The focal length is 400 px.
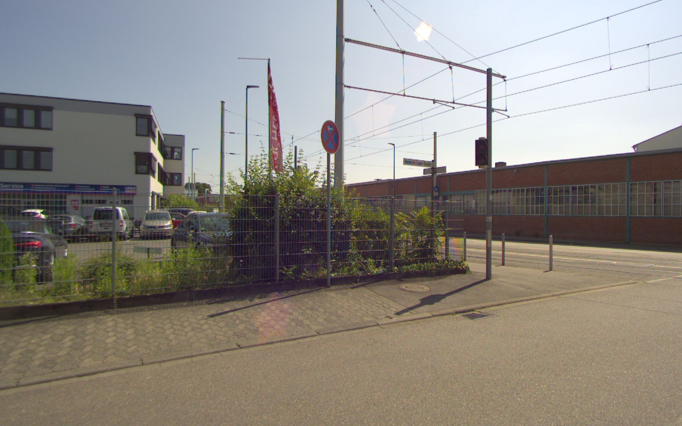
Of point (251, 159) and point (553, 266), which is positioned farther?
point (553, 266)

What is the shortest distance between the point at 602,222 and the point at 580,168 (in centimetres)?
366

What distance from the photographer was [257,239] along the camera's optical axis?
7520 mm

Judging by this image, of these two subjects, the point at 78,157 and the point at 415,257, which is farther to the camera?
the point at 78,157

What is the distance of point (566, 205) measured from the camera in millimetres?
27231

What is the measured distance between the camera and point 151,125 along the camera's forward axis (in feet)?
134

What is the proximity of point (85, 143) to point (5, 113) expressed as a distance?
9.27 m

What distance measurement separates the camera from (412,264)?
8447 millimetres

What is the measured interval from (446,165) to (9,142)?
137 ft

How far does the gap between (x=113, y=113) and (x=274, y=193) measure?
118ft

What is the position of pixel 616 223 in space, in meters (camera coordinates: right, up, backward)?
(17.06, -0.64, -24.71)

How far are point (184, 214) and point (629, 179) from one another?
2707 centimetres

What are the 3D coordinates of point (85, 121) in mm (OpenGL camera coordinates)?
(-22885, 7847, -35598)

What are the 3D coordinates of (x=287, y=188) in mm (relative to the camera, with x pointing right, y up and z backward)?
(-1030, 444, -7662)

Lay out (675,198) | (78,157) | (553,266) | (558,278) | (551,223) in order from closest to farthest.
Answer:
(558,278) < (553,266) < (675,198) < (551,223) < (78,157)

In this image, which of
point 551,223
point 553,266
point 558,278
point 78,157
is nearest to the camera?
point 558,278

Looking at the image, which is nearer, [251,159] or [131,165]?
[251,159]

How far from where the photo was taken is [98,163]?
1418 inches

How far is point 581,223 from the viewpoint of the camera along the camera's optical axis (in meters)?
26.4

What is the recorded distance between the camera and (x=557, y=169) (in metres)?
27.7

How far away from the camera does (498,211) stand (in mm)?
31961

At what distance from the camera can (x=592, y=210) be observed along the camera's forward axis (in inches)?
1018

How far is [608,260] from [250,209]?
393 inches
